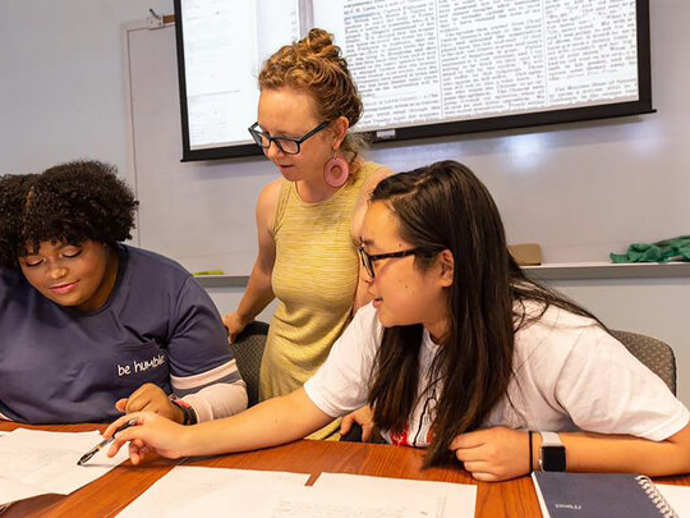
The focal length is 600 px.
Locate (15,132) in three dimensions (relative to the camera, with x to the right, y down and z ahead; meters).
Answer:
(-1.56, -0.60, 2.75)

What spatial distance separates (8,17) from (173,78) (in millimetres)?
949

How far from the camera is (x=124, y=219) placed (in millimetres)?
1208

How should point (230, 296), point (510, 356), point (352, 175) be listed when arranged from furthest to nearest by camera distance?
point (230, 296)
point (352, 175)
point (510, 356)

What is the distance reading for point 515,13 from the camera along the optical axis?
2029 mm

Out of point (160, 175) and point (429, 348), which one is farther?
point (160, 175)

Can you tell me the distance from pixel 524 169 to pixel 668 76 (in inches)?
20.1

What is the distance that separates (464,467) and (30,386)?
805 millimetres

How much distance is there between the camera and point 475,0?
6.73 ft

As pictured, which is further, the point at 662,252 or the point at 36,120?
the point at 36,120

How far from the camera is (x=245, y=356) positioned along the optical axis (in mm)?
1532

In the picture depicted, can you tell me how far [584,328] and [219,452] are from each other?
1.85 ft

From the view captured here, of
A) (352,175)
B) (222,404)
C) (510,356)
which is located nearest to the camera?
(510,356)

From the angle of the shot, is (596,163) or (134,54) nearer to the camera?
(596,163)

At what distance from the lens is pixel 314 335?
4.66ft

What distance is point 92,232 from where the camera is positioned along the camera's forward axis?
3.67 ft

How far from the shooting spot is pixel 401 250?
88cm

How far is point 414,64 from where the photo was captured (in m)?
2.14

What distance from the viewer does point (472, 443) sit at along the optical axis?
2.71 ft

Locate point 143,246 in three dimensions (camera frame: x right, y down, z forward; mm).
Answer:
(-892, -57, 2612)

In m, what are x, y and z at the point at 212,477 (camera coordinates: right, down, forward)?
(-0.18, 0.30, 0.83)

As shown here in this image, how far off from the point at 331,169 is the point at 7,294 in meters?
0.72

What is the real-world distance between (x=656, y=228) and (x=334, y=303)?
125 cm
